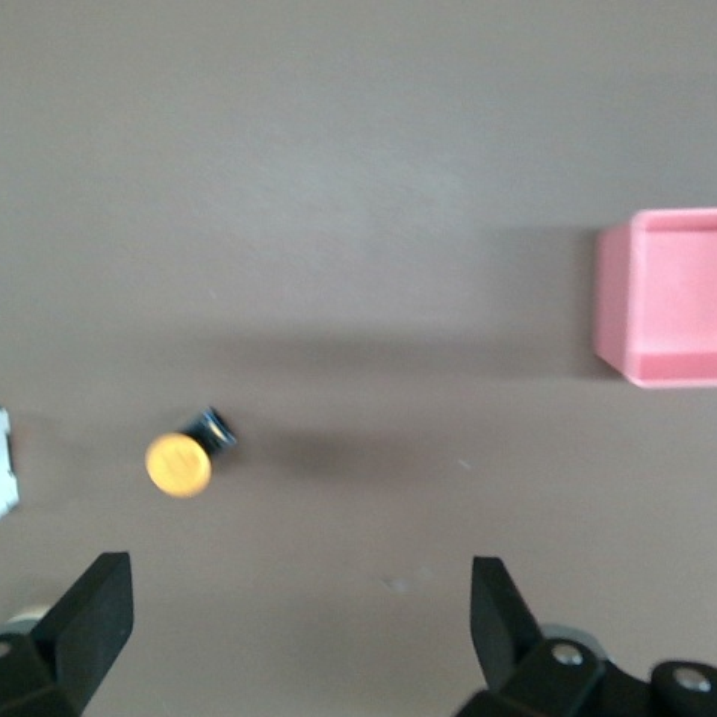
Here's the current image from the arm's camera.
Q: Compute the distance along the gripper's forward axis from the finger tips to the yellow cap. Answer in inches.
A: 7.8
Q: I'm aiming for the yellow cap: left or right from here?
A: left
